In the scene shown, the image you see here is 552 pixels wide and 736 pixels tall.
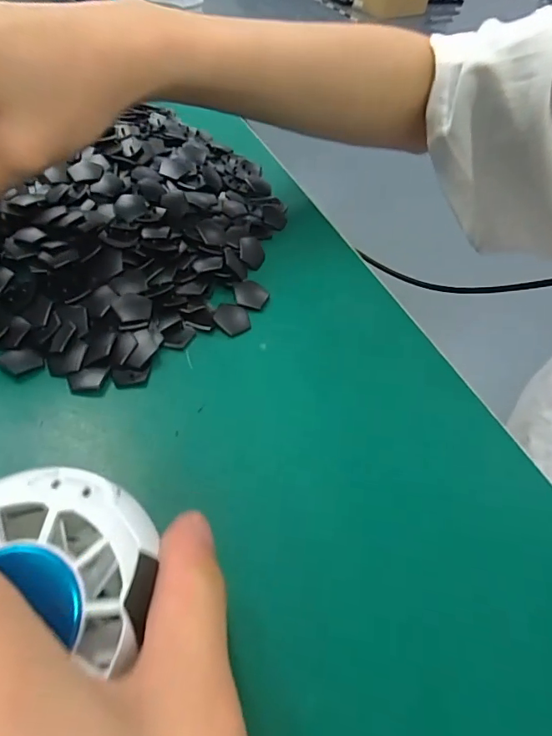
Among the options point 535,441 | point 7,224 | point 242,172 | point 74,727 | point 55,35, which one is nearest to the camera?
point 74,727

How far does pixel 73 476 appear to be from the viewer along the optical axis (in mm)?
128

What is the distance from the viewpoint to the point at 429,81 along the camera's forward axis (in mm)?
284

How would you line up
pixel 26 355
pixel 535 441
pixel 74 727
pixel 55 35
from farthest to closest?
pixel 535 441, pixel 26 355, pixel 55 35, pixel 74 727

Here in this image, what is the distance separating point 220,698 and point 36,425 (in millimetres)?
132

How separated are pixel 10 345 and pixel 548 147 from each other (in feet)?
0.936

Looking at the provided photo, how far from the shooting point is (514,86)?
0.803 feet

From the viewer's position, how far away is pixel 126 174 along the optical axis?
0.864 feet

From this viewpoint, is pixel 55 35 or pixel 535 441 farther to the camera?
pixel 535 441

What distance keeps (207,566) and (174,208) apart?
0.651ft

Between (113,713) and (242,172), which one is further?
(242,172)

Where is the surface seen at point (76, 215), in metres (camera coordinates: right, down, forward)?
(-0.103, -0.079, 0.228)

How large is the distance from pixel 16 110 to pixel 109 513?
14.8cm

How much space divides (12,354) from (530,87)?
0.282 metres

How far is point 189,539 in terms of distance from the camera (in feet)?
0.424

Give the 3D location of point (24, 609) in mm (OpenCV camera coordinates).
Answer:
(-46, 43, 87)

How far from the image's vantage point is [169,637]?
0.339ft

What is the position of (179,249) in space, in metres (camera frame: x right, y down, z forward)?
(-0.052, -0.064, 0.241)

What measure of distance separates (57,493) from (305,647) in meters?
0.142

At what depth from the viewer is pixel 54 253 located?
0.221m

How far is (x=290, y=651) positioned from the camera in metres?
0.211

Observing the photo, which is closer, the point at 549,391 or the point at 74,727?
the point at 74,727

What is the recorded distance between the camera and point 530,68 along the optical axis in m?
0.236
